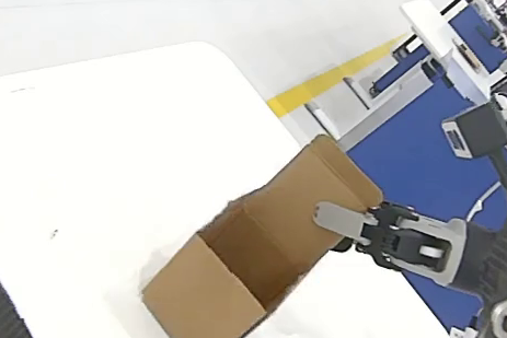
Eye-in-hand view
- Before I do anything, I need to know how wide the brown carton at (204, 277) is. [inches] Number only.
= 3.5
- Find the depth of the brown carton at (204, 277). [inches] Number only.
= 15.9
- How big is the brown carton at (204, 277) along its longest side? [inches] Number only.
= 8.1
